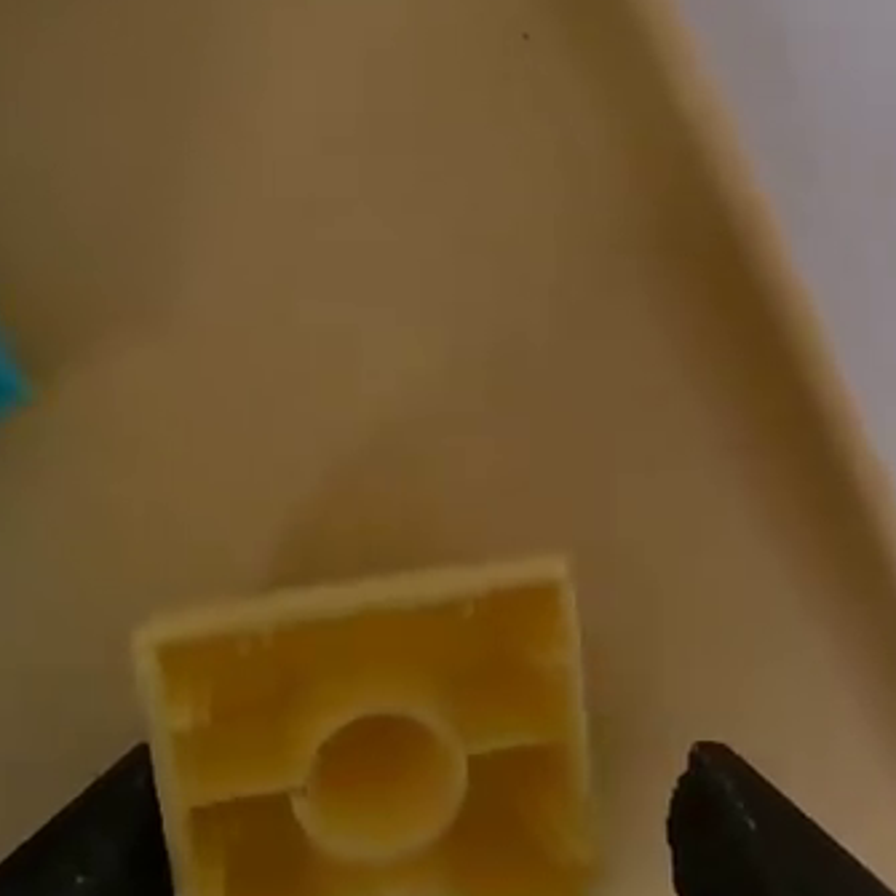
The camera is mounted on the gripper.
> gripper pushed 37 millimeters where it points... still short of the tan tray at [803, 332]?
no
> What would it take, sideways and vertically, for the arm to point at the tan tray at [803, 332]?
36 millimeters right, 37 millimeters up
